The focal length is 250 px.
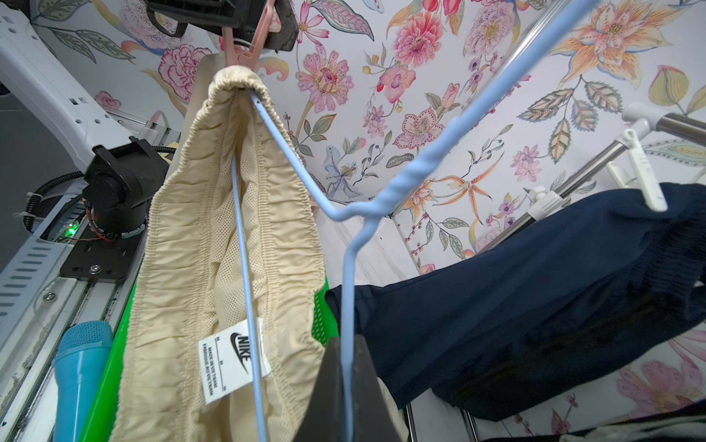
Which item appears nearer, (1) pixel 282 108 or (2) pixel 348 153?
(1) pixel 282 108

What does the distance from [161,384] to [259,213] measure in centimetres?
10.9

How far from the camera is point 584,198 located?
0.786 feet

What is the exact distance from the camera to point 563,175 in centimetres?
58.3

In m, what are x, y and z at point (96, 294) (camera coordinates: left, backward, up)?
(0.340, -0.338, -0.106)

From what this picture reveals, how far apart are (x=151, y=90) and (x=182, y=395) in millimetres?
660

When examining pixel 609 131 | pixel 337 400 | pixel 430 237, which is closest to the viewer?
pixel 337 400

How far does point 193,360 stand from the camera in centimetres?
15.8

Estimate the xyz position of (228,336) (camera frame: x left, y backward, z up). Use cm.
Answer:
(7.4, -15.7, -7.4)

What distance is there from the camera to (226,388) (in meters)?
0.15

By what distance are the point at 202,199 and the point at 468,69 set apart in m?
0.80

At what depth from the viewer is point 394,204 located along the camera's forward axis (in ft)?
0.23

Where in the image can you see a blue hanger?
[417, 164]

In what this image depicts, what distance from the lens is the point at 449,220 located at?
807mm

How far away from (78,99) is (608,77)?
3.225 feet

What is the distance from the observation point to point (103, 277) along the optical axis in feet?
1.13

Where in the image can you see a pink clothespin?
[238,53]

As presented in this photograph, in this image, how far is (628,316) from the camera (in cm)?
30.8

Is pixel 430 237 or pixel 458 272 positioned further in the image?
pixel 430 237
